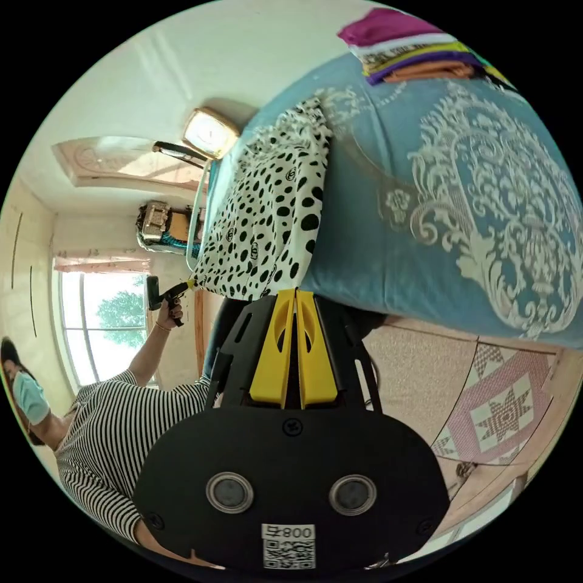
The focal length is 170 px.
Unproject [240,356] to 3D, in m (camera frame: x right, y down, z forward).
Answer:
(-0.023, 0.027, 0.073)

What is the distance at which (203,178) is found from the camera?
0.847 metres

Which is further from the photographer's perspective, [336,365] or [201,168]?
[201,168]

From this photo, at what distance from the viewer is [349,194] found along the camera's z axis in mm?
250

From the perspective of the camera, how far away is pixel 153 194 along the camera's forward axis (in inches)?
52.46

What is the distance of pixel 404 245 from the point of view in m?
0.186

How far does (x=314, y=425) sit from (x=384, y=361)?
74.2 cm

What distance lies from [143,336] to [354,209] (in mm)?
3577

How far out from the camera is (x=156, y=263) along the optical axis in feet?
7.077

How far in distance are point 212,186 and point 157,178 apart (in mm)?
1043

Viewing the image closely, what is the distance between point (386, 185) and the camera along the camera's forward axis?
20.2cm

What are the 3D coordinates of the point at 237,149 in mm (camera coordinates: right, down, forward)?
(-274, -753, 661)

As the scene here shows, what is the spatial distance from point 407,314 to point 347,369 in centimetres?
19.7

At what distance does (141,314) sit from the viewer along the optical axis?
227.7 centimetres

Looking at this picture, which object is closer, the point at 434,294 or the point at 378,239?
the point at 434,294

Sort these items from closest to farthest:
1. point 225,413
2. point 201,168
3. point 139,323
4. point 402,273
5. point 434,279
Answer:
point 225,413 < point 434,279 < point 402,273 < point 201,168 < point 139,323

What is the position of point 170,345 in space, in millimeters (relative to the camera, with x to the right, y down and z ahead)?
(-2111, 871, 2485)

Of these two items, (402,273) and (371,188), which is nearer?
(402,273)

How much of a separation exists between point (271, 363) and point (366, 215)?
251 mm

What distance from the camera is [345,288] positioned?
254 millimetres

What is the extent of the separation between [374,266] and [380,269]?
0.010 m

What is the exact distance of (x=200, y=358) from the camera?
9.575 feet

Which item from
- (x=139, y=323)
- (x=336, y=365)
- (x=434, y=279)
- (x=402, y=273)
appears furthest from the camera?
(x=139, y=323)
